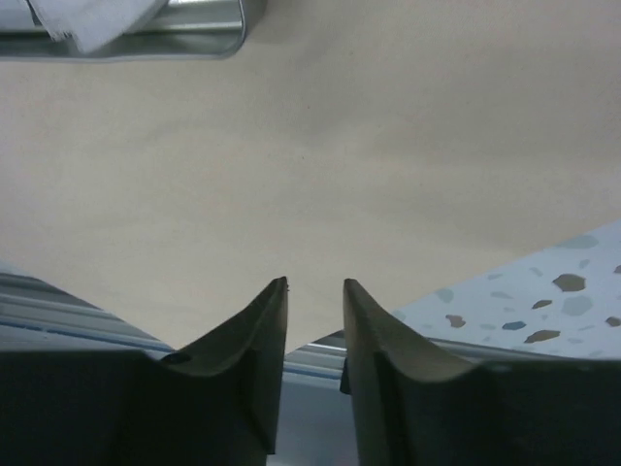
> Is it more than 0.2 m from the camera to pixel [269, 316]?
Nope
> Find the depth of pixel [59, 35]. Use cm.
About 14.0 cm
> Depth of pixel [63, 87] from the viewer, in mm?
About 180 mm
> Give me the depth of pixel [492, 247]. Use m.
About 0.220 m
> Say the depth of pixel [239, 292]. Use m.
About 0.298 m
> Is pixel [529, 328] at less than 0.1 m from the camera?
Nope
